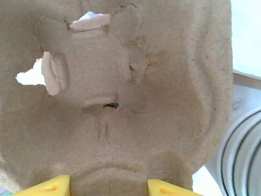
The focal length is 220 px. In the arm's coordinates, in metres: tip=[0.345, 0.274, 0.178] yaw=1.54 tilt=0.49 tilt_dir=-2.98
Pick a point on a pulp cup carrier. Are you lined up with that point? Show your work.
Pulp cup carrier: pixel (85, 79)
Where the gripper would land: (109, 188)
Error right in the picture ≈ -0.017 m
Error up in the picture ≈ 0.049 m
Picture right, in the arm's axes = (cos(yaw), sin(yaw)) = (cos(1.54), sin(1.54)) = (0.031, 1.000)
Picture up, in the arm's axes = (-sin(yaw), cos(yaw)) = (-1.000, 0.031)
Move = error right × picture right + error up × picture up = -0.017 × (0.031, 1.000) + 0.049 × (-1.000, 0.031) = (-0.050, -0.015) m
Goal = tip + move = (0.345, 0.274) + (-0.050, -0.015) = (0.295, 0.259) m
Distance to move = √((-0.050)² + (-0.015)²) = 0.052 m
Lined up (within 0.02 m)? 0.052 ≥ 0.02, so no
